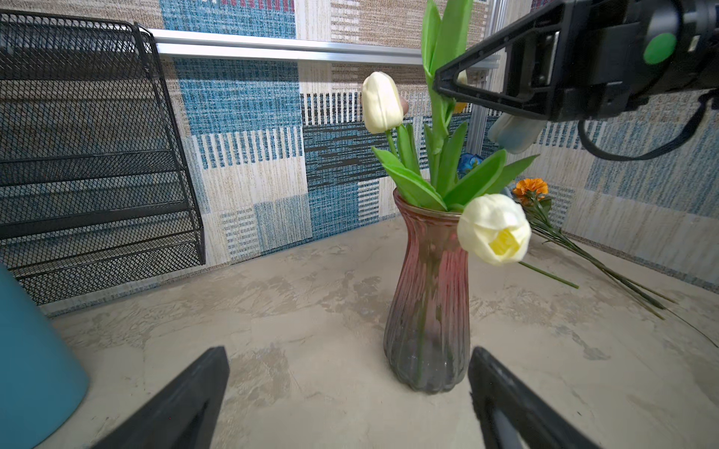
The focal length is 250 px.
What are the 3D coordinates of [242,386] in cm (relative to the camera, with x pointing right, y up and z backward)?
(-12.5, -19.4, -30.8)

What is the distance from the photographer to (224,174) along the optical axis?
20.09 inches

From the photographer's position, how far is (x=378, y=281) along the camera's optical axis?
47.6 cm

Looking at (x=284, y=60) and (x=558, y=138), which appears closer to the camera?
(x=284, y=60)

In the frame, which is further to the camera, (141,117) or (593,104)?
(141,117)

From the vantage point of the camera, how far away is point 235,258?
1.867 feet

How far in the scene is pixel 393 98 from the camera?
202mm

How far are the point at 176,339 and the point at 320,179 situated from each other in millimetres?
399

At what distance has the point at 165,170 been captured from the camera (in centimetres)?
44.2

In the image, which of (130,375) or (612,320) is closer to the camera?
(130,375)

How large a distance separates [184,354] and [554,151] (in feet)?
2.883

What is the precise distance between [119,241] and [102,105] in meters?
0.214

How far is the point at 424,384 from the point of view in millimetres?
281

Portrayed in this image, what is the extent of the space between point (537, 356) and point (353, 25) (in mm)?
629

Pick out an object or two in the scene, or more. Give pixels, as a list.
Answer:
- ribbed pinkish glass vase (428, 303)

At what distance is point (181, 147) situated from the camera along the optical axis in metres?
0.437

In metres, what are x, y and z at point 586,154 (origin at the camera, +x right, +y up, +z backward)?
(0.565, 0.135, -0.587)

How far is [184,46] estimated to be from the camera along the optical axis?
384mm
